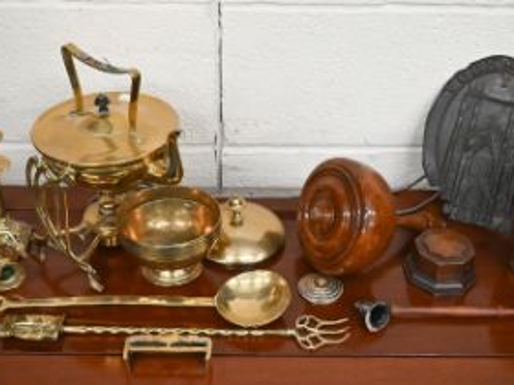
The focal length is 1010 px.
Prompt: For my lab report, what is the width of the brass kettle?
(A) 18.9 centimeters (B) 4.5 centimeters (C) 9.2 centimeters
Response: (A) 18.9 centimeters

Prompt: Depth to the brass kettle, please.
(A) 211.7 centimeters (B) 377.2 centimeters (C) 66.7 centimeters (D) 118.8 centimeters
Response: (D) 118.8 centimeters

